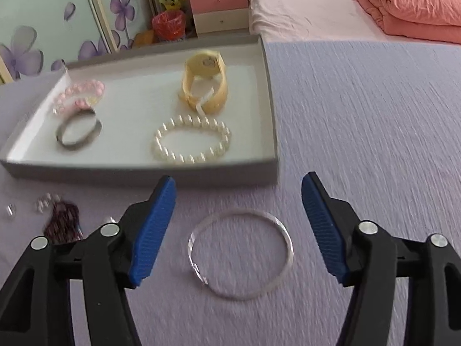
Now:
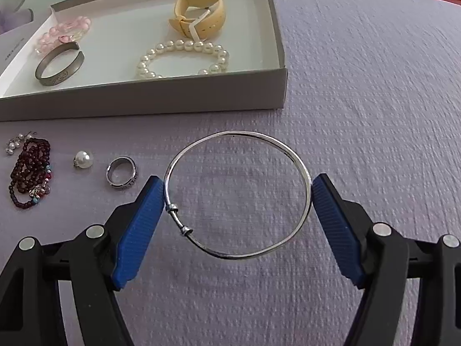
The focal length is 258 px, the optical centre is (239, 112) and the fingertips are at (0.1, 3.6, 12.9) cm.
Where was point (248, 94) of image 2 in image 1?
[247, 176]
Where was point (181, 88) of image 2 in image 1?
[191, 172]
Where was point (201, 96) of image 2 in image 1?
[208, 178]
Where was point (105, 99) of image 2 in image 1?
[127, 177]
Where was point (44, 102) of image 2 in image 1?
[69, 171]
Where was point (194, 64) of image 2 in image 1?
[201, 141]
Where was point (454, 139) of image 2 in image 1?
[432, 197]
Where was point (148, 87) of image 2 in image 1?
[164, 171]
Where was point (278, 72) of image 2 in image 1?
[272, 162]
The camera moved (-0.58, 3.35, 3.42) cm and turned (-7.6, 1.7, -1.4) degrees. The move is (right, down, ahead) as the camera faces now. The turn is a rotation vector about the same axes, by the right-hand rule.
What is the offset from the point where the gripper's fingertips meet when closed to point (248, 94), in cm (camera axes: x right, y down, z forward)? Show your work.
Same point in image 1: (247, 176)
Lens distortion: small
Without the rotation = (247, 176) rotated by (7.6, -1.7, 1.4) degrees = (238, 141)
Disparity in y = 141 - 94 = 47 px
Pixels from centre = 141 - 112 = 29 px
Depth = (focal length * move down - pixels from centre * move ahead) / disparity = (258 * 3.35 - 29 * 3.42) / 47 = (864.3 - 99.18) / 47 = 765.12 / 47 = 16.3 cm
Right of the camera = (x - centre x) * depth / focal length = (248 - 239) * 16.3 / 258 = 0.6 cm
Down from the camera = (y - centre y) * depth / focal length = (94 - 112) * 16.3 / 258 = -1.1 cm
Offset = (right, down, depth) - fingertips = (0.6, -1.1, 16.3) - (0.1, 3.6, 12.9) = (0.5, -4.7, 3.4) cm
Between the fingers? no
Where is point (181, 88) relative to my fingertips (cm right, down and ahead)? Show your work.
Same point in image 1: (191, 172)
Lens distortion: small
Without the rotation = (191, 172) rotated by (7.6, -1.7, 1.4) degrees = (183, 136)
Disparity in y = 136 - 88 = 48 px
Pixels from centre = 136 - 112 = 24 px
Depth = (focal length * move down - pixels from centre * move ahead) / disparity = (258 * 3.35 - 24 * 3.42) / 48 = (864.3 - 82.08) / 48 = 782.22 / 48 = 16.3 cm
Right of the camera = (x - centre x) * depth / focal length = (181 - 239) * 16.3 / 258 = -3.7 cm
Down from the camera = (y - centre y) * depth / focal length = (88 - 112) * 16.3 / 258 = -1.5 cm
Offset = (right, down, depth) - fingertips = (-3.7, -1.5, 16.3) - (0.1, 3.6, 12.9) = (-3.8, -5.1, 3.4) cm
Between the fingers? no
